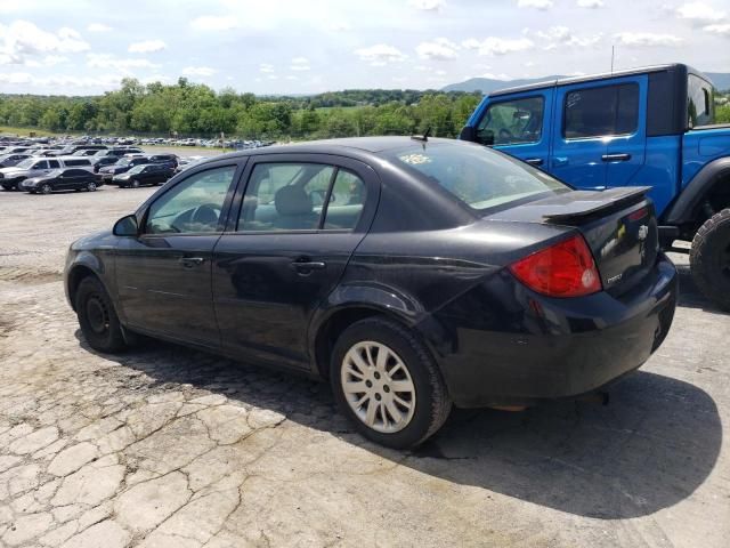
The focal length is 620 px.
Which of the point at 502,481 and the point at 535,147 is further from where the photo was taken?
the point at 535,147

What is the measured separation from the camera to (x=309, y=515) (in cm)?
273

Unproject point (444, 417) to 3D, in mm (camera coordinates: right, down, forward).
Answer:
(389, 702, 3047)

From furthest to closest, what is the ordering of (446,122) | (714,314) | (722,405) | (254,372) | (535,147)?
(446,122), (535,147), (714,314), (254,372), (722,405)

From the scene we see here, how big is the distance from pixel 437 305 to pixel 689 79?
4.42 m

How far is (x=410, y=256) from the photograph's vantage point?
2.99m

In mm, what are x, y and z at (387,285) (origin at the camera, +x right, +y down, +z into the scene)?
(109, 59, 3043)

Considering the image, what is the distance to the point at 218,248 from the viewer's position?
3.82 metres

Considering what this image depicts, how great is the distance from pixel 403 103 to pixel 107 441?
167ft

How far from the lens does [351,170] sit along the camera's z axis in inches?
134

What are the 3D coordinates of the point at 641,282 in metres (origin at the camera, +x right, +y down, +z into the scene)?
(1.41, 0.04, 3.16)

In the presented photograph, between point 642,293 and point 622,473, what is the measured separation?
2.84 ft

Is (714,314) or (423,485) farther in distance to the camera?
(714,314)

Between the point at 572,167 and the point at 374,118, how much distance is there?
165ft

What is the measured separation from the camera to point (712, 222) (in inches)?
211

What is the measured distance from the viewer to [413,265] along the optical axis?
297 cm

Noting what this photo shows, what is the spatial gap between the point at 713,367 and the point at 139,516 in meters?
3.66

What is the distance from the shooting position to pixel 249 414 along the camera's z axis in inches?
148

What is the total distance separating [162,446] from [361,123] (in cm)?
5109

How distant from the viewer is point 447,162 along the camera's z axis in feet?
11.6

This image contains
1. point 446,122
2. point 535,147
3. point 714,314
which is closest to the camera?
point 714,314

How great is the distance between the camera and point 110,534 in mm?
2666

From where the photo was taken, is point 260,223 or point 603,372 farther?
point 260,223
